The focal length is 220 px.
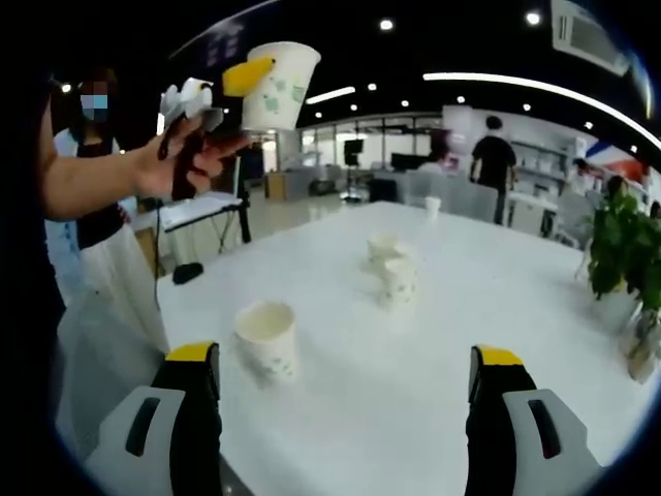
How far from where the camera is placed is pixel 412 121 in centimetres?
484.2

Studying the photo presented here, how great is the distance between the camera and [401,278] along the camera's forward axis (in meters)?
0.35

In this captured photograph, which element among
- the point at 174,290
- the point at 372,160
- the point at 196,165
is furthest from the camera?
the point at 372,160

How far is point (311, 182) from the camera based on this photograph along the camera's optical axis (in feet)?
18.57

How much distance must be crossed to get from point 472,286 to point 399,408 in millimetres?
338

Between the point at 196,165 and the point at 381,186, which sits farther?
the point at 381,186

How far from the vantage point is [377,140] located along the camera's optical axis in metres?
5.51

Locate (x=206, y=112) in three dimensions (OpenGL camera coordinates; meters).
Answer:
(-0.127, 0.130, -0.145)

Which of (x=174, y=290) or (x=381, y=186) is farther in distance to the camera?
(x=381, y=186)

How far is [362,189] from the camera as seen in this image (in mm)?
5594

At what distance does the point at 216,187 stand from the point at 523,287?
101.8 centimetres

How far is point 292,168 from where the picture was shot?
5.47m

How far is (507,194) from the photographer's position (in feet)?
6.07

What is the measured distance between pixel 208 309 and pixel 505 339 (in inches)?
22.07

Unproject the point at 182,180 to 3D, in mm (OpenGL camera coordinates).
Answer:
(-188, 83, -199)

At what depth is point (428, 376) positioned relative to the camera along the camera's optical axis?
0.792 ft

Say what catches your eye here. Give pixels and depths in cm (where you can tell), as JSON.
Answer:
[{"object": "potted plant", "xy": [624, 258]}, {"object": "white table", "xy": [434, 341], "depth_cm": 30.0}, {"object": "single paper cup", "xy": [268, 339]}]

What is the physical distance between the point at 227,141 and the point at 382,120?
6.24 m
